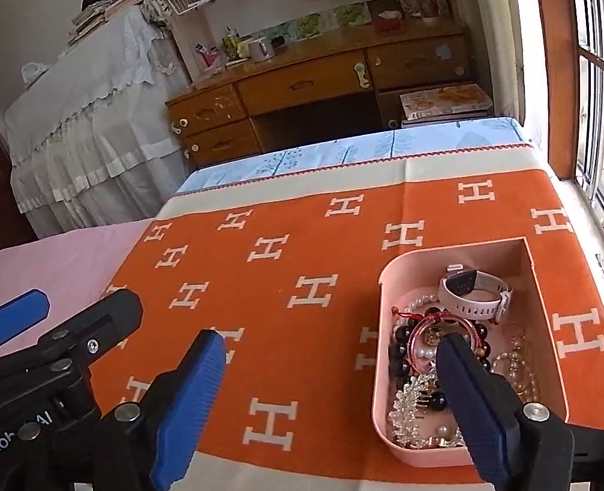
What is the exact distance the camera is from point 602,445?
0.056 m

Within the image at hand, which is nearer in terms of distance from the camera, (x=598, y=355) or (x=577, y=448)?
(x=577, y=448)

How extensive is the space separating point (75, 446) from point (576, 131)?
1.124 m

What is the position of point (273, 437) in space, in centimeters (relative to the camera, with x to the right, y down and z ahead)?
(-2.7, 16.0, 27.8)

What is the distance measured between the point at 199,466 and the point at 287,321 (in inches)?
6.75

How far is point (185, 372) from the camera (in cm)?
9.4

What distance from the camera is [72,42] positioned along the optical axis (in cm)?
149.7

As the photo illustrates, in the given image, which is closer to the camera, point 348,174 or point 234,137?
point 348,174

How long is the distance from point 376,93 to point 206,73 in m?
0.844

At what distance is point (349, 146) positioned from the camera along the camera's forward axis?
2.077 feet

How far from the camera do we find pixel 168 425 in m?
0.075

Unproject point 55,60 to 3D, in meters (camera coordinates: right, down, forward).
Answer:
(-1.491, -1.083, 1.616)

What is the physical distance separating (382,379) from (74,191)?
1.981 m

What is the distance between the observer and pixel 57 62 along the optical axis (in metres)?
1.530

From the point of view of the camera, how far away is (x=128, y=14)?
4.202 ft

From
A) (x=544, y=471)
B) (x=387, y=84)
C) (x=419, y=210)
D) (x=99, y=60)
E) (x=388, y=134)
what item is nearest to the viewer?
(x=544, y=471)

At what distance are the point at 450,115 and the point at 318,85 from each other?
20.36 inches

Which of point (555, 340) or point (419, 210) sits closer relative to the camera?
point (555, 340)

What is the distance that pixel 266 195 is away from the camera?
0.589 metres

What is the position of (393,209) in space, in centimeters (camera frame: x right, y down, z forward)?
(11.5, -4.6, 45.0)

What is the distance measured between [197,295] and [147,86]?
1.355 m

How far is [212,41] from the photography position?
5.347 feet

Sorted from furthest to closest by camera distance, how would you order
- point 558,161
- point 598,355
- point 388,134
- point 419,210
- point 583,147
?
point 558,161, point 583,147, point 388,134, point 419,210, point 598,355
